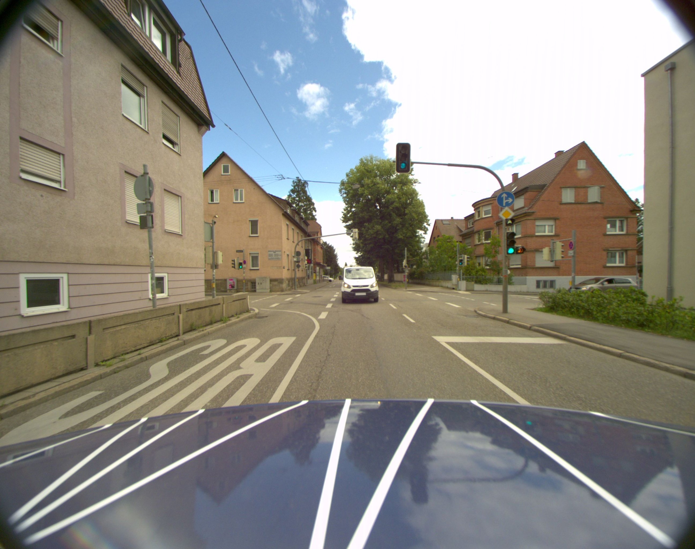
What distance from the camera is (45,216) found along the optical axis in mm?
4877

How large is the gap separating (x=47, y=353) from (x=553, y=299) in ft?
43.2

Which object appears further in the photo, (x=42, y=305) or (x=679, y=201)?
(x=679, y=201)

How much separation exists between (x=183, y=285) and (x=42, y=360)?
5826mm

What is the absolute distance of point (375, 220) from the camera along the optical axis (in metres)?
31.1

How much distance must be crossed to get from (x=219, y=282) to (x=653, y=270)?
26.8m

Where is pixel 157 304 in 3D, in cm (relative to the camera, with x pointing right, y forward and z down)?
(-604, 770, 84)

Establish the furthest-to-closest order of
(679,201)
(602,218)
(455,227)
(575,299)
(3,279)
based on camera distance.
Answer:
1. (455,227)
2. (602,218)
3. (679,201)
4. (575,299)
5. (3,279)

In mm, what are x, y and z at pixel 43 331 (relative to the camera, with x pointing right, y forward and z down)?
(-6050, 4835, 1068)

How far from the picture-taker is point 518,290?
21.9 m

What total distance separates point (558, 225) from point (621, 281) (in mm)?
6562

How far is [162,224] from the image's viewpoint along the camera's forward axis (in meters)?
7.94

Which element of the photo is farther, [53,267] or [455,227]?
[455,227]

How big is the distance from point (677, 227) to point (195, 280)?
713 inches

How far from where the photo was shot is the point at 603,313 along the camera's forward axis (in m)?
7.11

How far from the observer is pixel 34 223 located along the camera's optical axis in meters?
4.70

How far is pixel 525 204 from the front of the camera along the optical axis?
22.9 meters

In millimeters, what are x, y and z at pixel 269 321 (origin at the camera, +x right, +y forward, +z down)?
(-3033, 9348, 1708)

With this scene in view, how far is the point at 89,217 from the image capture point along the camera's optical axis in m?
5.70

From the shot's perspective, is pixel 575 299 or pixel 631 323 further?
pixel 575 299

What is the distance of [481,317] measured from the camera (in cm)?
935

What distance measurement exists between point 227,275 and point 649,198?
26267mm

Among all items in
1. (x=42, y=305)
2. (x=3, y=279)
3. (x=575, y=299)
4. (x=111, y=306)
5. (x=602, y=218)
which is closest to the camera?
(x=3, y=279)
